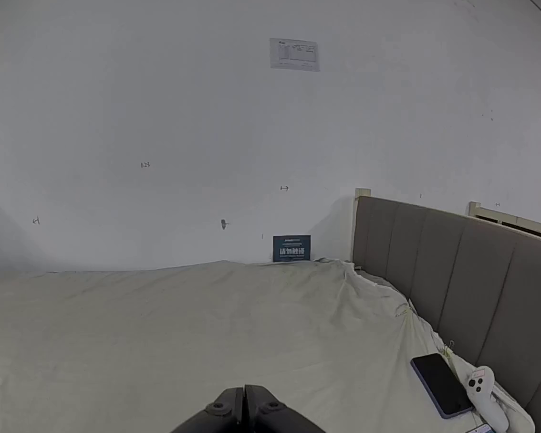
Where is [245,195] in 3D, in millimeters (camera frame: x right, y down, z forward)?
(-108, -91, 1186)

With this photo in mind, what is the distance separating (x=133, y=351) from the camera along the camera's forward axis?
19.51 inches

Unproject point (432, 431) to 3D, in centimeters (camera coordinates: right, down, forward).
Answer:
(27.8, 32.6, 29.2)

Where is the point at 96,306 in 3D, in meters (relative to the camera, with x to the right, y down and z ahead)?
(-0.539, 0.258, 0.686)

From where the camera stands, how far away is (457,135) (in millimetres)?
1300

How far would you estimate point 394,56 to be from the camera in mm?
1195

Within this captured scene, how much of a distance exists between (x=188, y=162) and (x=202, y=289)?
565mm

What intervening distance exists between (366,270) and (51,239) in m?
1.474

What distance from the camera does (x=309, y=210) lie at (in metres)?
1.235

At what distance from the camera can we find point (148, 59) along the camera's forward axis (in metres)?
1.042

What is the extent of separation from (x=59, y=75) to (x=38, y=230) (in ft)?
2.606

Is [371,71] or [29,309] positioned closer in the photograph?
[29,309]

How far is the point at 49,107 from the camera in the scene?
0.984m

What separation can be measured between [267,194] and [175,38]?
85.3 centimetres

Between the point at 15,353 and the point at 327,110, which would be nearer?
the point at 15,353

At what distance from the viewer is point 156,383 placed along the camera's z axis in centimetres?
40.7

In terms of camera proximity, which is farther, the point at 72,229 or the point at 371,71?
the point at 371,71

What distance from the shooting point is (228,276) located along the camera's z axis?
99.0 centimetres

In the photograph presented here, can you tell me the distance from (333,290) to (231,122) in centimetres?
79.9

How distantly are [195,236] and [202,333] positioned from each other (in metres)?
0.639

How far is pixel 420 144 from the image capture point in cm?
127.3

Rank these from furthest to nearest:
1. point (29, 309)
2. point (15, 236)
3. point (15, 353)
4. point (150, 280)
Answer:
point (15, 236)
point (150, 280)
point (29, 309)
point (15, 353)

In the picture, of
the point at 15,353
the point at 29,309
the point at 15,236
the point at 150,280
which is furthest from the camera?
the point at 15,236
